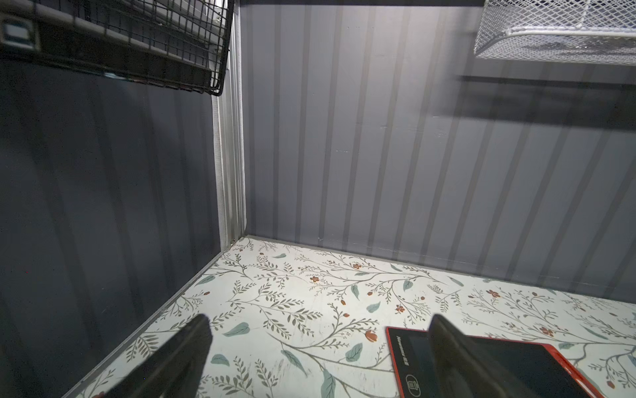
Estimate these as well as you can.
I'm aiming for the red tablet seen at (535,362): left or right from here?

Right, I think.

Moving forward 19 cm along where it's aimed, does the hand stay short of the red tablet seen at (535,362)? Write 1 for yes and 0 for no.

0

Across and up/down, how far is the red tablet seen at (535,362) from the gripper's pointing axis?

You'd move 26.8 cm to the right and 20.5 cm down.

